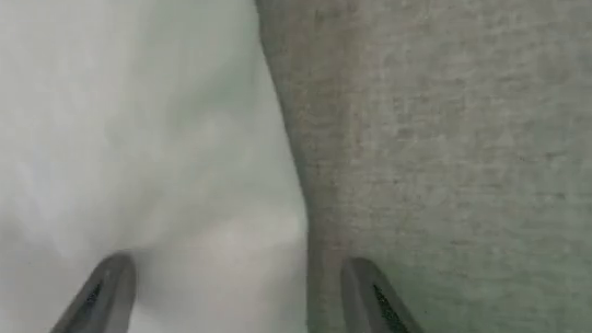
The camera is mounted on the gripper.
viewer distance to point [283, 77] - 0.107 m.
depth reading for point [507, 293] - 0.088 m.
distance from camera to point [454, 88] - 0.089 m.
